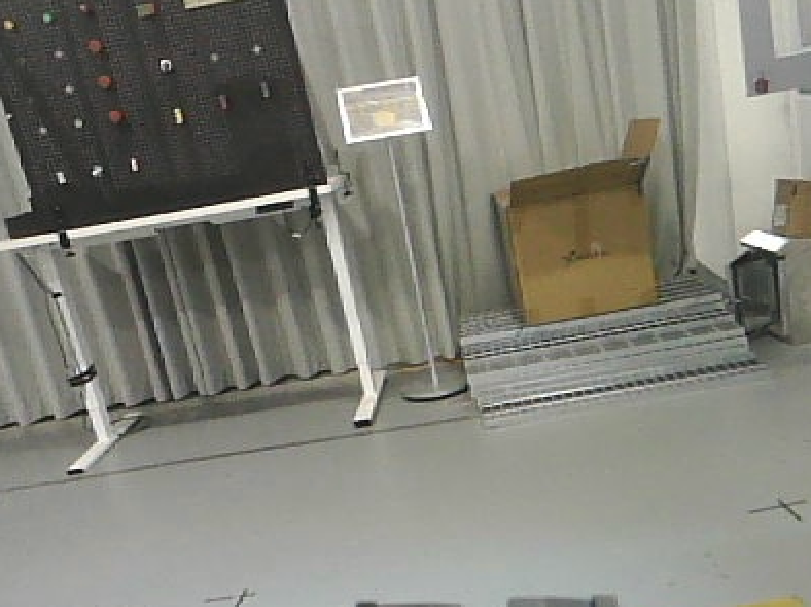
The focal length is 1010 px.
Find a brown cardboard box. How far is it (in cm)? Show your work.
Position in the image: (577, 229)
Edge pixels: (577, 167), (604, 312)
Size in the image = sqrt((604 - 577)**2 + (312 - 167)**2) = 147 px
Actual size ~ 53.4 cm
Depth = focal length * actual size / size in the image = 1010 * 53.4 / 147 = 366.9 cm
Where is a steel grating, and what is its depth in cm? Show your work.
Position in the image: (527, 373)
Edge pixels: (469, 374), (733, 319)
Size in the image = sqrt((733 - 469)**2 + (374 - 319)**2) = 270 px
Actual size ~ 94.4 cm
Depth = focal length * actual size / size in the image = 1010 * 94.4 / 270 = 353.1 cm
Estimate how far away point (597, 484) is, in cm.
270.3
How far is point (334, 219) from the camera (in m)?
3.619
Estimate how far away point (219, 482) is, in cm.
324.5
